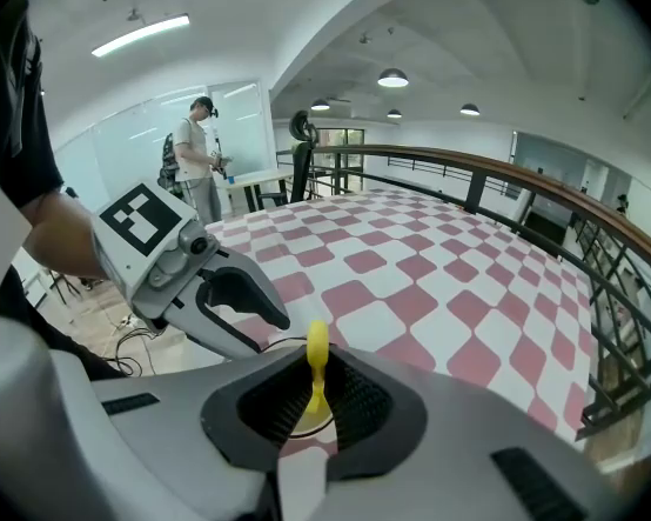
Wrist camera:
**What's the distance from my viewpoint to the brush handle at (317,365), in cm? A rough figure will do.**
9 centimetres

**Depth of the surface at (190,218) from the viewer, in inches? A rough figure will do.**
5 inches

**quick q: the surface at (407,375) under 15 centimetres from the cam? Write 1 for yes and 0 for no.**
1

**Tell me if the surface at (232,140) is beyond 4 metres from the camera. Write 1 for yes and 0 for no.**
0

